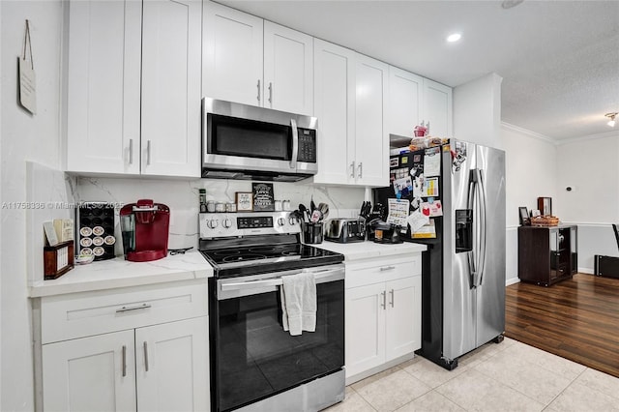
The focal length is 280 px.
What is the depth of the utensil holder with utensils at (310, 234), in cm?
223.4
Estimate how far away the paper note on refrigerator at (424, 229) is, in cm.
222.1
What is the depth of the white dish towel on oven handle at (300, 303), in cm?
153.9
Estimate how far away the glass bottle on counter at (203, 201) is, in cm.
194.6
